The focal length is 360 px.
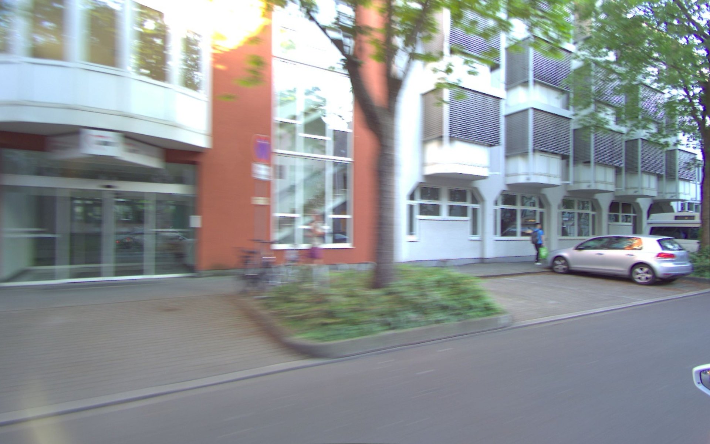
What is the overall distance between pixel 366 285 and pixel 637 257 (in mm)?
9867

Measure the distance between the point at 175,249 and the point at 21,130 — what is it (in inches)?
194

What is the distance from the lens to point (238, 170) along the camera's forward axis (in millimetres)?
10497

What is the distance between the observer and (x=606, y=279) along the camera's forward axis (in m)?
11.3

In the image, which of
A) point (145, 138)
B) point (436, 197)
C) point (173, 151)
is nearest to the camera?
point (145, 138)

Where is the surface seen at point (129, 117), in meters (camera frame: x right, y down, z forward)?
(-4.99, -2.25, 7.95)

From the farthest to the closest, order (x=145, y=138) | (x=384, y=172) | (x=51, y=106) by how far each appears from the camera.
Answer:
(x=145, y=138), (x=51, y=106), (x=384, y=172)

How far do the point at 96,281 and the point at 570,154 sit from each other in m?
19.8

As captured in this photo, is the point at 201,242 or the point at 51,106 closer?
the point at 51,106

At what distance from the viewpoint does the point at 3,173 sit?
8.29 m

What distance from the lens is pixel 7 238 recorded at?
926 centimetres

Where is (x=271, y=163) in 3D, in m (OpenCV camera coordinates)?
(-2.60, -1.77, 10.98)

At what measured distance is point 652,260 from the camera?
1085cm

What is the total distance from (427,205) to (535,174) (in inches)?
187

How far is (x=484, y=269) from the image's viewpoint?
41.2ft

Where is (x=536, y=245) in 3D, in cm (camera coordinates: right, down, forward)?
(747, 81, 1524)

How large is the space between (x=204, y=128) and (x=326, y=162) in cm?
394

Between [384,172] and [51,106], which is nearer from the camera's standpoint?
[384,172]

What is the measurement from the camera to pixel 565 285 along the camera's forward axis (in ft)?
32.9

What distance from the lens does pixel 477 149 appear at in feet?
44.4

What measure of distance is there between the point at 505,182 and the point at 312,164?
28.3ft

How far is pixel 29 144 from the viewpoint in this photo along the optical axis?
27.1 ft

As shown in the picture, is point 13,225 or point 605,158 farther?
point 605,158
